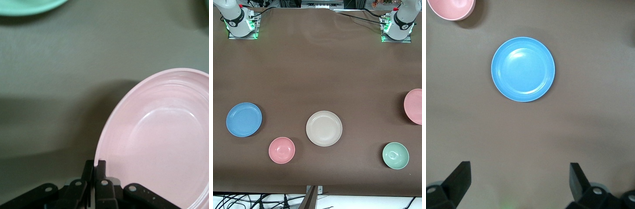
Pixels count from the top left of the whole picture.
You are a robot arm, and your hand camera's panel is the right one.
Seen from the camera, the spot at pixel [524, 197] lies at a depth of 65 centimetres.
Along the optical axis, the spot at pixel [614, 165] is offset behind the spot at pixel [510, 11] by 9 centimetres.
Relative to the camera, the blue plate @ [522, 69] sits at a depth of 54 centimetres.
